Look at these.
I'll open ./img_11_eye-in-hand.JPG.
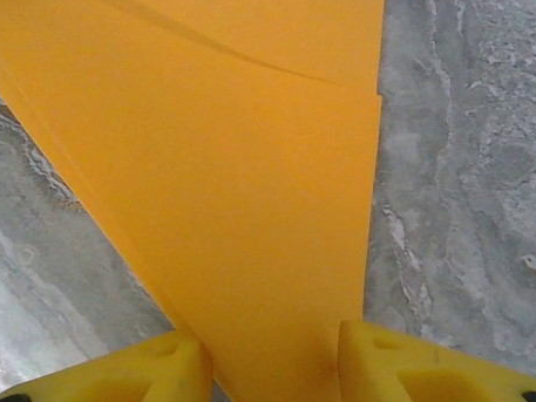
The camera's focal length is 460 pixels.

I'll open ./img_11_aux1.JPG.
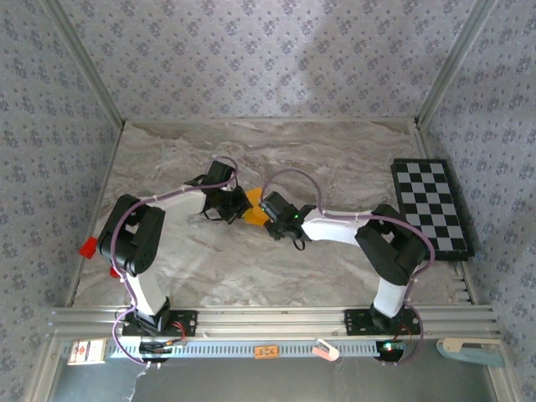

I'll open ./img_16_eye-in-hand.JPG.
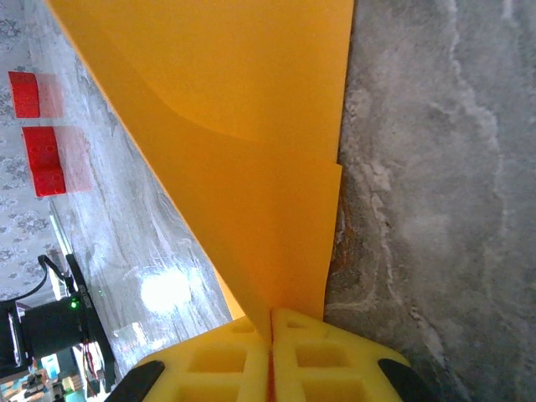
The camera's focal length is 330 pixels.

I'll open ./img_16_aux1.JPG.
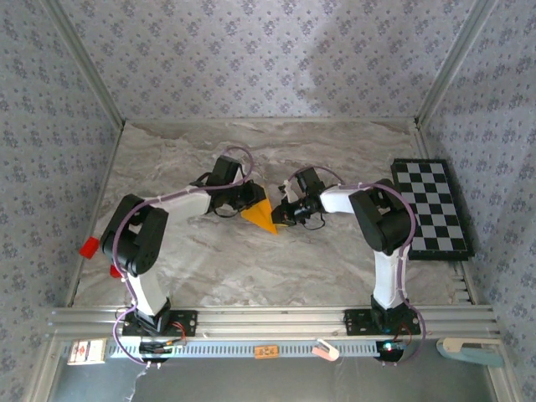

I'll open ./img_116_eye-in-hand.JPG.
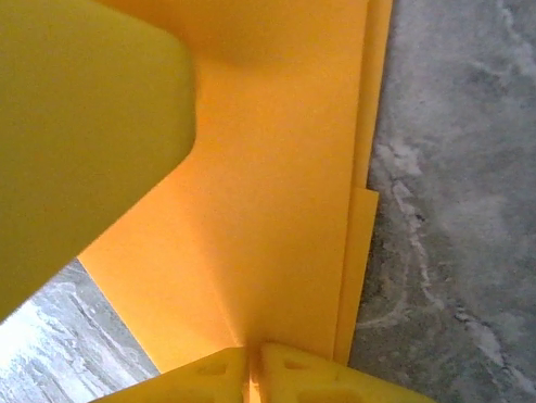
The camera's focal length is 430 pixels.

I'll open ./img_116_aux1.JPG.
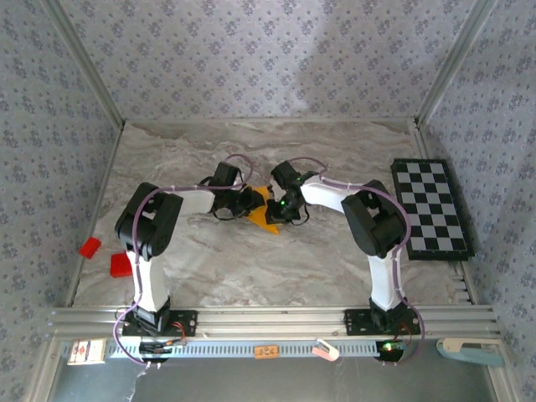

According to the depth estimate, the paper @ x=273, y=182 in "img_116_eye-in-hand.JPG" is 2.9 inches from the camera.
